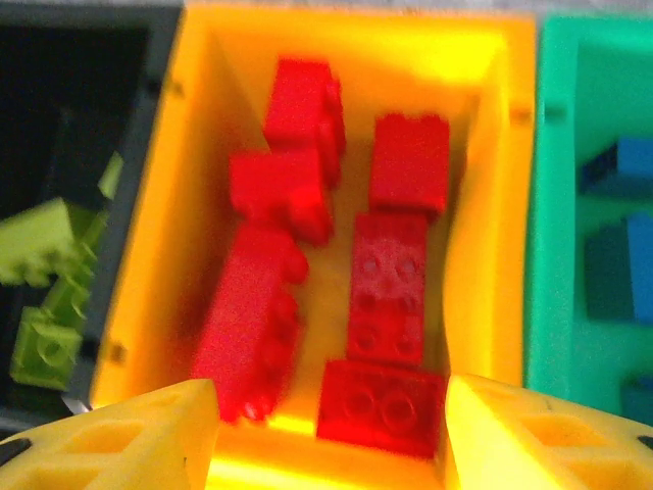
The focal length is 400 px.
Input: With x increasing rightward in the image, would sorting the list [the lime green lego at (46, 347), the blue lego at (619, 173)] by descending x leave it unchanged?
A: yes B: no
Output: B
Input: If the image's left-right axis were kept as is, which side of the blue lego at (619, 173) would the lime green lego at (46, 347) be on: left or right?
A: left B: right
Output: A
Input: If a grasp were aimed at the exact centre of this view, on which side of the gripper would the yellow-orange bin at (461, 66) be, left or right?
A: left B: right
Output: B
Input: Which side should I shove the yellow-orange bin at (461, 66) from, left or right, so it slides out of the frame across the closer side edge?
A: left B: right
Output: A
